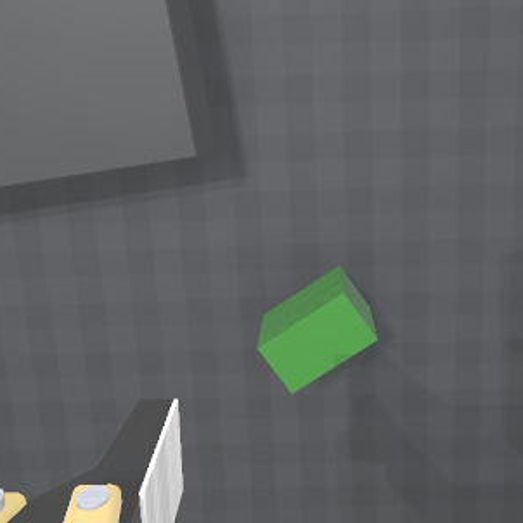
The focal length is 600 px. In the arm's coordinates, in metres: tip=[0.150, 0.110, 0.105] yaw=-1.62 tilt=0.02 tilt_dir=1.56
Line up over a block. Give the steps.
Block: pixel (316, 329)
Spot straight below the gripper: (337, 242)
Error right in the image ≈ -0.010 m
Error up in the image ≈ -0.025 m
Image right, in the arm's axes = (cos(yaw), sin(yaw)) = (cos(-1.62), sin(-1.62)) = (-0.049, -0.999)
Image up, in the arm's axes = (-sin(yaw), cos(yaw)) = (0.999, -0.049)
Move = error right * image right + error up * image up = -0.010 * (-0.049, -0.999) + (-0.025) * (0.999, -0.049) = (-0.024, 0.011) m
Goal = tip + move = (0.150, 0.110) + (-0.024, 0.011) = (0.126, 0.121) m
Distance to move = sqrt((-0.024)^2 + 0.011^2) = 0.026 m
Lined up before moving (within 0.02 m)? 0.026 >= 0.02, so no
